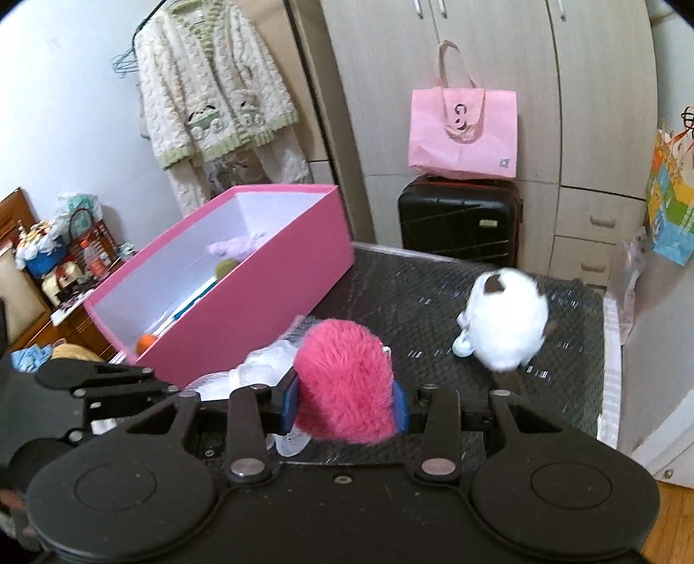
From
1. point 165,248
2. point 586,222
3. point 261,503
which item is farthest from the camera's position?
point 586,222

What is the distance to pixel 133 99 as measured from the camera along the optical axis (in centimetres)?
109.8

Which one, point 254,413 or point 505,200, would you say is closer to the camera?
point 254,413

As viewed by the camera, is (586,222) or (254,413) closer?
(254,413)

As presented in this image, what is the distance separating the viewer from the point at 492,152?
73.2 centimetres

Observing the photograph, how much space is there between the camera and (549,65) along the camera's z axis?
576 mm

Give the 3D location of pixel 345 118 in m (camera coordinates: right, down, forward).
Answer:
(0.012, -0.679, 1.058)

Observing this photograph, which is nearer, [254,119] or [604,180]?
[604,180]

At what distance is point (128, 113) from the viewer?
110.5 centimetres

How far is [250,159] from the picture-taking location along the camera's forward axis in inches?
53.45

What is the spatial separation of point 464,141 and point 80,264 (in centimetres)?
147.6

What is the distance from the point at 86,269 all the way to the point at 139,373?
1.256m

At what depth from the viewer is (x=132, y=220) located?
1324mm

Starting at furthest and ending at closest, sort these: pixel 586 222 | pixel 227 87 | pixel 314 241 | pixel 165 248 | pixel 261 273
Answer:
pixel 227 87 > pixel 586 222 > pixel 165 248 > pixel 314 241 > pixel 261 273

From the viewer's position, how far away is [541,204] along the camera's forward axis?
88.1 centimetres

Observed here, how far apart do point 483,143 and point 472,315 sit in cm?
70.6

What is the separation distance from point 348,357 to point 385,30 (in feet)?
3.427

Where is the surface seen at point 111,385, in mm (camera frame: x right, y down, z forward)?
(-151, 55, 168)

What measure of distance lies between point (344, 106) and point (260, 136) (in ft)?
1.075

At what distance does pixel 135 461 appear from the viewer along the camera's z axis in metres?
0.050

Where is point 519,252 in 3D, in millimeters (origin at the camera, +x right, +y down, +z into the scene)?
(642, -181, 1035)

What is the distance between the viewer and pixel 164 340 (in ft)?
0.723

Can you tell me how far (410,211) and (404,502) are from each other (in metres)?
0.922
